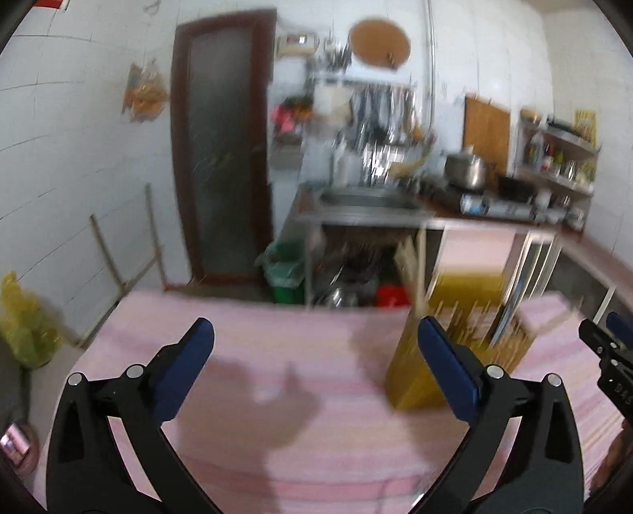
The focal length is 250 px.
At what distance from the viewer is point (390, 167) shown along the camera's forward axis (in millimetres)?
1310

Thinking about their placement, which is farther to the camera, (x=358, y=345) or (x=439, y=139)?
(x=439, y=139)

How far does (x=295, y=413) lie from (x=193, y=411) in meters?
0.126

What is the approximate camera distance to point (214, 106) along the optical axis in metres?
1.184

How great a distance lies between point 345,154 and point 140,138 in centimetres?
133.2

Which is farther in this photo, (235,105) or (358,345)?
(235,105)

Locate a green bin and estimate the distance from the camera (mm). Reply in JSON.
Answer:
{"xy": [284, 272], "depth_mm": 1223}

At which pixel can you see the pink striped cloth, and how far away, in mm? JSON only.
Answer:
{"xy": [274, 417], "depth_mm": 247}

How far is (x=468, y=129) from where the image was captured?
121.5 centimetres

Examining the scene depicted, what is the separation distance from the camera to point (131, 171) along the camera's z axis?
1173 millimetres

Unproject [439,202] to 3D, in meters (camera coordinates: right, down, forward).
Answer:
(0.639, -0.279, 1.163)

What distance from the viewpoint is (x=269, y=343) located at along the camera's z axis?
35.2 cm

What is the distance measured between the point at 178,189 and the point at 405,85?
1.530m

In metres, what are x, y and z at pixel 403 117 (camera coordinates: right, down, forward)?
(0.488, -0.772, 1.169)

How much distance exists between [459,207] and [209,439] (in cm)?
117.1

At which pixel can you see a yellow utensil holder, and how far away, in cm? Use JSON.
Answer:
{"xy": [464, 336], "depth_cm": 24.9}

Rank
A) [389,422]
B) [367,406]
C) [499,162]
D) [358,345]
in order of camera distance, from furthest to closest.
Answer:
[499,162], [358,345], [367,406], [389,422]

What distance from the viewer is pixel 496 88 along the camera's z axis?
1.071 m

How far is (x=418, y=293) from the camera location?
23.5cm

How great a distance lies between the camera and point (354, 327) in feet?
1.281
